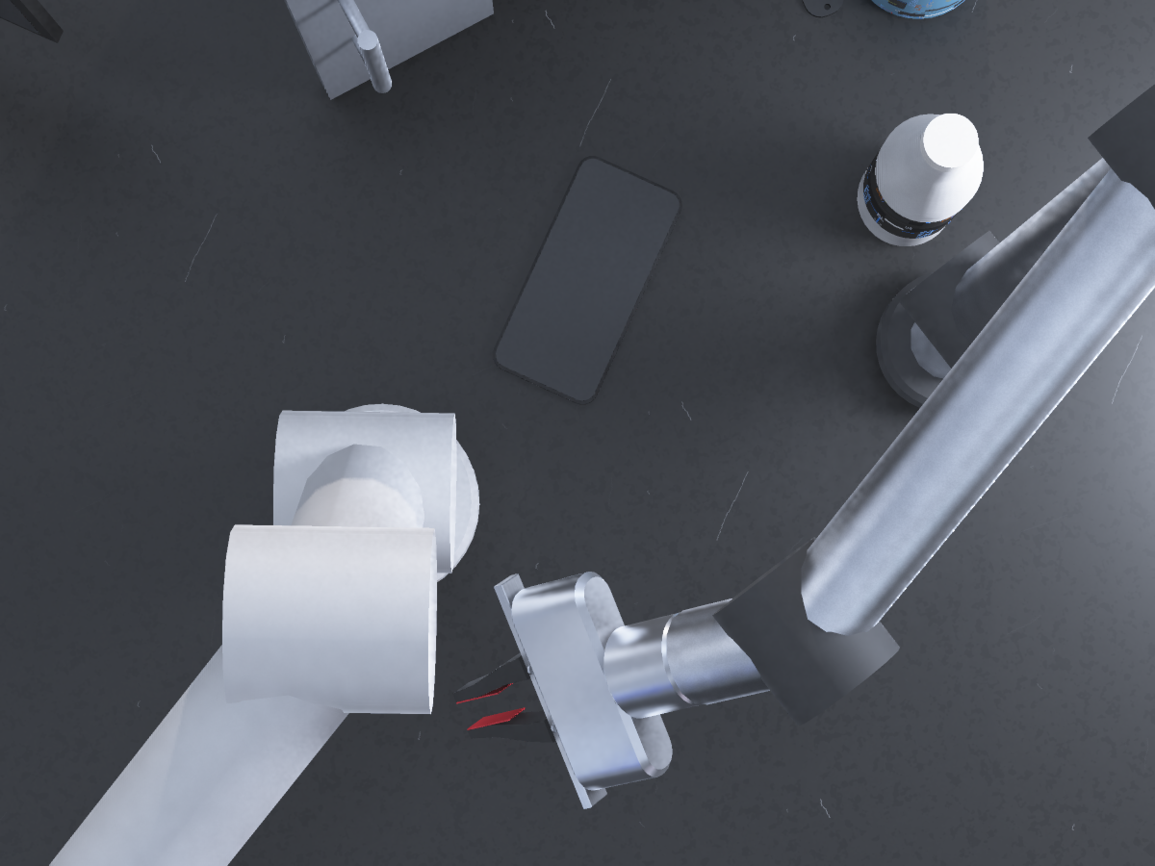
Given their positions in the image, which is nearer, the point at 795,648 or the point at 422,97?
the point at 795,648

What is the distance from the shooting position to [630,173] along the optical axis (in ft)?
6.365

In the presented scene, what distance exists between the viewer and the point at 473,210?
1946 mm

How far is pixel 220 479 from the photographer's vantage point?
6.350 ft

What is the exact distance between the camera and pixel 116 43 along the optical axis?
1.952 m

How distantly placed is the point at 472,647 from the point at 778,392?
0.246 metres

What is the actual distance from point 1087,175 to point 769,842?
571 millimetres

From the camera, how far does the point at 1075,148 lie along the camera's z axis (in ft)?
6.398

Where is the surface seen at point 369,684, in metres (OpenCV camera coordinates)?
(-0.099, 0.120, 1.496)

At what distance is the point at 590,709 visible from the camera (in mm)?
1653

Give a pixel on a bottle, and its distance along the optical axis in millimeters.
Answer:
(920, 178), 1772 millimeters

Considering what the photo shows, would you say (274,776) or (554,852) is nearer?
(274,776)

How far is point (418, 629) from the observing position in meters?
1.485

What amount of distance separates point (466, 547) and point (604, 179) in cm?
24.4

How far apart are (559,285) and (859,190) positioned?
7.62 inches

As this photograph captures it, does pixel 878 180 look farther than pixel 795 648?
Yes

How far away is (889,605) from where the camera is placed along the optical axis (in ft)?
5.109

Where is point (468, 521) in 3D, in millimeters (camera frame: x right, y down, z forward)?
(-66, 53, 1899)
